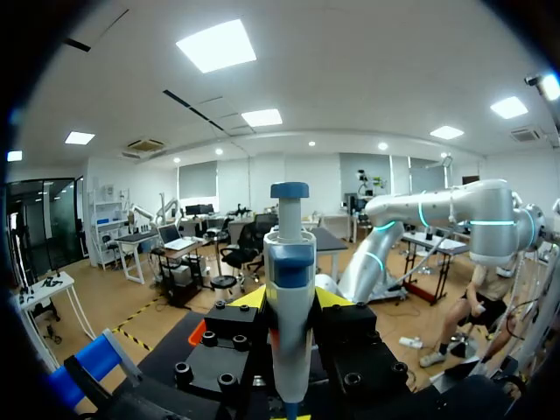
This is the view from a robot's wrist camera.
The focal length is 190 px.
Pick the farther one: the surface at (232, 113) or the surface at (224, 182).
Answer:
the surface at (224, 182)
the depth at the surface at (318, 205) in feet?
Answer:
about 17.0 ft
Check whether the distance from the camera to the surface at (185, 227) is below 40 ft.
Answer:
yes
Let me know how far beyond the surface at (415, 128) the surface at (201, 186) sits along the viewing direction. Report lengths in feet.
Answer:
about 9.0 ft
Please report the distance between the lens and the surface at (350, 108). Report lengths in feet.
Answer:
about 7.8 ft
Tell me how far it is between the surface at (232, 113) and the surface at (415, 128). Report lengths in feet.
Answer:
about 11.1 ft
